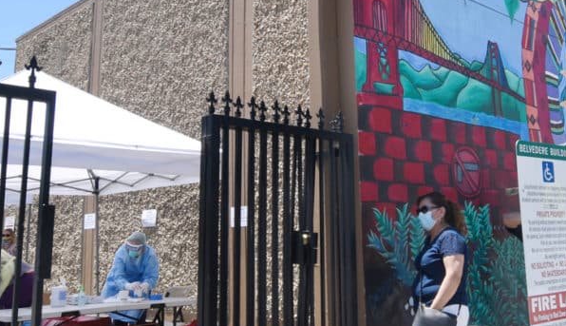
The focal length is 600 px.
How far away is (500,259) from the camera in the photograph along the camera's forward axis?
594 centimetres

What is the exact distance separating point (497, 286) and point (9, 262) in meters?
4.74

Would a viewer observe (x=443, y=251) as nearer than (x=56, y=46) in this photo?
Yes

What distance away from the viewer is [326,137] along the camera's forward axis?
14.6 ft

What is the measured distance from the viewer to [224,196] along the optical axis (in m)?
3.83

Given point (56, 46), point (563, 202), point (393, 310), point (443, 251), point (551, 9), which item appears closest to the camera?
point (563, 202)

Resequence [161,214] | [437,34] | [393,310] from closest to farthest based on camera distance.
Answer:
[393,310] < [437,34] < [161,214]

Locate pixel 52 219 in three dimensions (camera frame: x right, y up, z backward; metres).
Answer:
(-1.13, -0.28, -3.05)

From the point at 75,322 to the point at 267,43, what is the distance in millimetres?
3642

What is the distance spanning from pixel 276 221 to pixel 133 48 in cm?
695

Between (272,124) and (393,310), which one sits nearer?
(272,124)

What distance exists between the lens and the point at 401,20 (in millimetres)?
5462

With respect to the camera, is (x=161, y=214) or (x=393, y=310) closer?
(x=393, y=310)

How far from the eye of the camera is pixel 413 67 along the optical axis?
18.0 feet

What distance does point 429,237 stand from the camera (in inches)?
173

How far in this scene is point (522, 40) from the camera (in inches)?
273

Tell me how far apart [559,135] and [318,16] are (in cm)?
381

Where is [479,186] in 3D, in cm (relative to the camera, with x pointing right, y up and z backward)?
(196, -24, -589)

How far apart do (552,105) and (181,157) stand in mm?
4414

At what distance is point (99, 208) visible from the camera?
1021 cm

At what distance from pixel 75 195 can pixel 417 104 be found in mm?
6931

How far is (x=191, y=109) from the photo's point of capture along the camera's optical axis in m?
8.98

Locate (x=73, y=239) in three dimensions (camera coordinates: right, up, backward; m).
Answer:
(-3.60, -1.33, -10.66)
